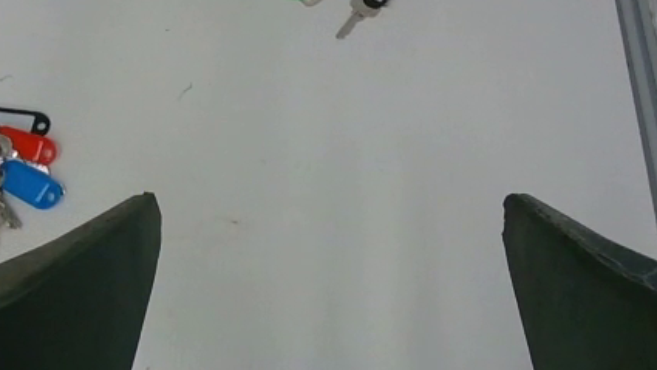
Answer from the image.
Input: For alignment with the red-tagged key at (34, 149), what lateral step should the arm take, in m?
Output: left: 0.214
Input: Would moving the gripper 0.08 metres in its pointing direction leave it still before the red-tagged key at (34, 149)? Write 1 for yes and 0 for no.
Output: 1
